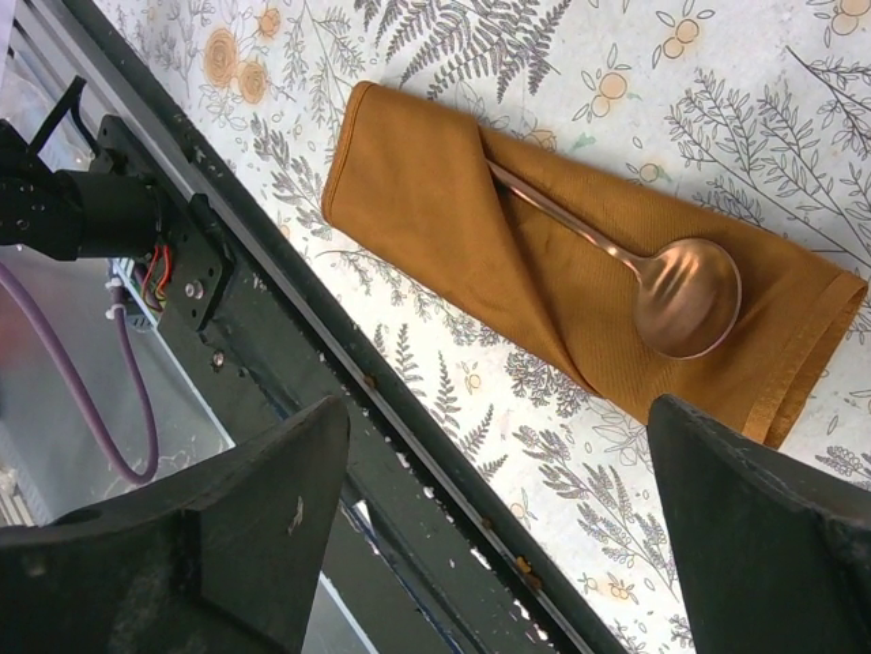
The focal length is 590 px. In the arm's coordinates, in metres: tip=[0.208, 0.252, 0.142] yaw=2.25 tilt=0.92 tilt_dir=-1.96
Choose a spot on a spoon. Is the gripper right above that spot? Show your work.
Spoon: pixel (685, 312)
Going straight down, the gripper lands at: (652, 351)
Offset right in the picture ≈ 0.015 m
Offset up in the picture ≈ 0.016 m
Picture right, in the arm's axes = (cos(yaw), sin(yaw)) = (cos(2.25), sin(2.25)) = (-0.628, 0.778)
Picture up, in the arm's axes = (-sin(yaw), cos(yaw)) = (-0.778, -0.628)
Move = offset right * picture right + offset up * picture up = 0.015 * (-0.628, 0.778) + 0.016 * (-0.778, -0.628) = (-0.022, 0.002) m
Goal = tip + move = (0.208, 0.252) + (-0.022, 0.002) = (0.186, 0.254) m
Length of the move = sqrt((-0.022)^2 + 0.002^2) = 0.022 m
Lined up (within 0.02 m)? 0.022 >= 0.02, so no
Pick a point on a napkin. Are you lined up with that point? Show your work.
Napkin: pixel (417, 200)
Going straight down, the gripper lands at: (652, 351)
Offset right in the picture ≈ -0.123 m
Offset up in the picture ≈ 0.070 m
Picture right, in the arm's axes = (cos(yaw), sin(yaw)) = (cos(2.25), sin(2.25)) = (-0.628, 0.778)
Picture up, in the arm's axes = (-sin(yaw), cos(yaw)) = (-0.778, -0.628)
Move = offset right * picture right + offset up * picture up = -0.123 * (-0.628, 0.778) + 0.070 * (-0.778, -0.628) = (0.023, -0.140) m
Goal = tip + move = (0.208, 0.252) + (0.023, -0.140) = (0.231, 0.112) m
Length of the move = sqrt(0.023^2 + (-0.140)^2) = 0.142 m
Lined up (within 0.02 m)? 0.142 >= 0.02, so no
